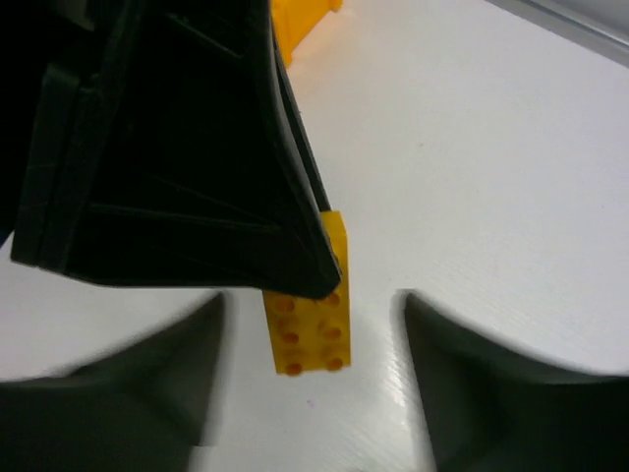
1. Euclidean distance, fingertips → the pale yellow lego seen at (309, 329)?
Approximately 0.5 inches
